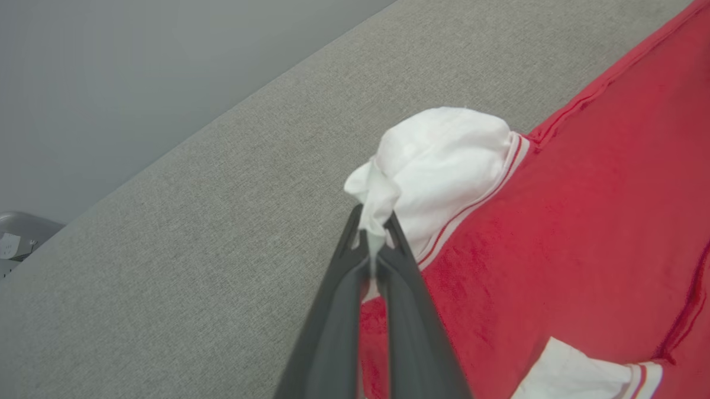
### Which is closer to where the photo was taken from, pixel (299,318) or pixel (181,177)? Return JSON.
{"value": "pixel (299,318)"}

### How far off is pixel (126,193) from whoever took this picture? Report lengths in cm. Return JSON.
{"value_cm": 27.1}

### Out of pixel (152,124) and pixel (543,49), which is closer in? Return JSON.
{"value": "pixel (543,49)"}

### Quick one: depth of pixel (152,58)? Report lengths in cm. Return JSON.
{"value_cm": 37.7}

